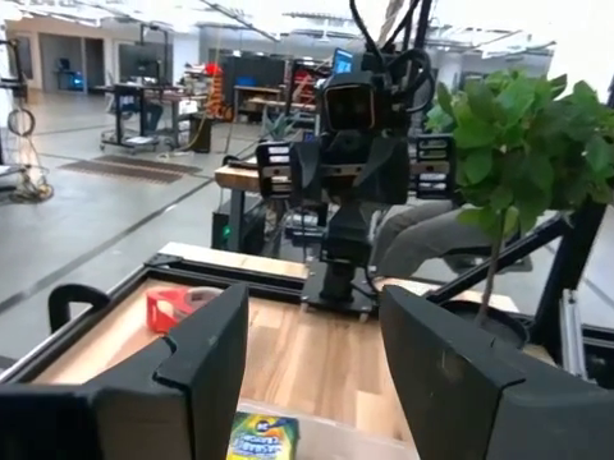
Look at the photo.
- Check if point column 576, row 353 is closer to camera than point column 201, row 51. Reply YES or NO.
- YES
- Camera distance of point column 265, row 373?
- 58.5 cm
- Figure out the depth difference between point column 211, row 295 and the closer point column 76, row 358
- 11.4 cm
